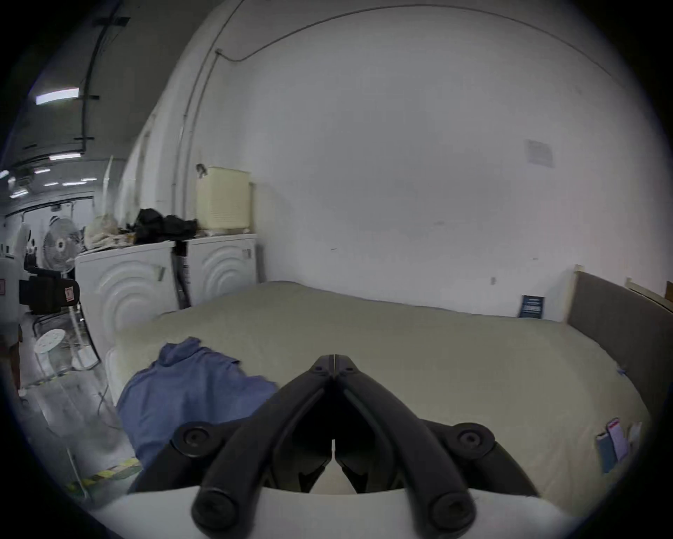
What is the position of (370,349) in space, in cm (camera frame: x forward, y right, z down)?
(62.2, 11.1, 26.3)

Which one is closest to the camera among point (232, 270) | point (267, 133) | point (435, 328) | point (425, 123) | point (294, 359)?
point (294, 359)

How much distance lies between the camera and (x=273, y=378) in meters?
0.459

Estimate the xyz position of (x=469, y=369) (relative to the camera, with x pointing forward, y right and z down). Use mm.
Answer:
(476, 407, 305)

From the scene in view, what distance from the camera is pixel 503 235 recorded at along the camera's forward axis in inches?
32.53

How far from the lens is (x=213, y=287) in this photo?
3.546ft

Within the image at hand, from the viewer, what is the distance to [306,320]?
82.7 centimetres

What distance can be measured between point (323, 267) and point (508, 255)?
1143mm

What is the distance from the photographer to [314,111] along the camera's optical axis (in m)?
1.133

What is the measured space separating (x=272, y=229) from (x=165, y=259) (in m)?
0.824

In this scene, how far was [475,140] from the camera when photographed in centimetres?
78.5

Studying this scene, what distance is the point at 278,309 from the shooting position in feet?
3.000

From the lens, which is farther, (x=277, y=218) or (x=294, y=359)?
(x=277, y=218)

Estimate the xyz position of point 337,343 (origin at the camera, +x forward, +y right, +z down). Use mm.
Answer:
(659, 1, 252)

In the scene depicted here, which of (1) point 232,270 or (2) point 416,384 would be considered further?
(1) point 232,270

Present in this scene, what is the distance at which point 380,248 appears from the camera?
113.8 centimetres

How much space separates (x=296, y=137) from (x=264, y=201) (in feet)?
1.841

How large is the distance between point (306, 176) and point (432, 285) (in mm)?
1064

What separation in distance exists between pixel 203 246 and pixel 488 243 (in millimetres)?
1597

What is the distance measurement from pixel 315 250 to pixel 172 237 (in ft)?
2.954

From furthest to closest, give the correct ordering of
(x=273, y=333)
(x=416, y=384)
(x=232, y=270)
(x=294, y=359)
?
1. (x=232, y=270)
2. (x=273, y=333)
3. (x=294, y=359)
4. (x=416, y=384)

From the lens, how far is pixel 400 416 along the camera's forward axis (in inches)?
2.14

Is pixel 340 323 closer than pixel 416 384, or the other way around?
pixel 416 384
